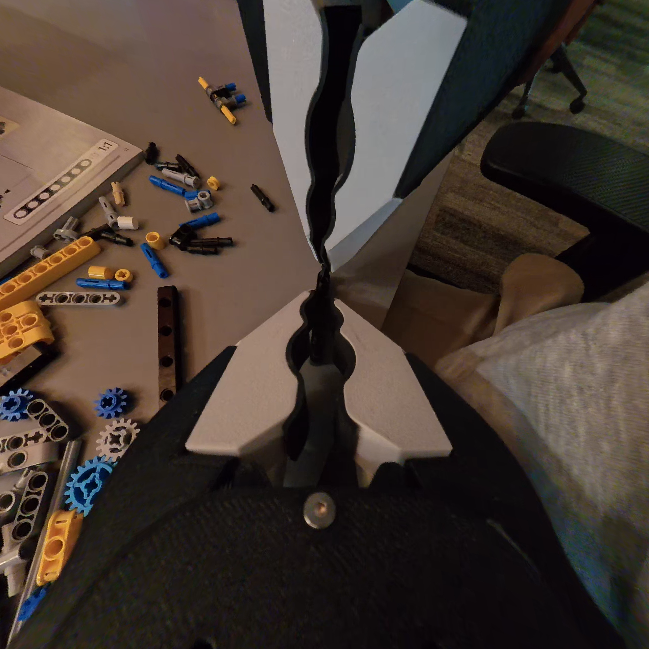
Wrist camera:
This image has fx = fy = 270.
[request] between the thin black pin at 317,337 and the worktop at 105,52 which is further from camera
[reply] The worktop
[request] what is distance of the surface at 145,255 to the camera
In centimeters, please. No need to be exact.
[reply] ~16cm
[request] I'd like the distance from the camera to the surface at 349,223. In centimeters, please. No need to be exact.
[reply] ~11cm
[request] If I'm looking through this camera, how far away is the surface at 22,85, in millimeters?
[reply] ~201mm
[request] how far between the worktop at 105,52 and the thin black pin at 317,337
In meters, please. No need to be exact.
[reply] ~0.30m
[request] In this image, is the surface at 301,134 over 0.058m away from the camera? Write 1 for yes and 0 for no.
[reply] 1
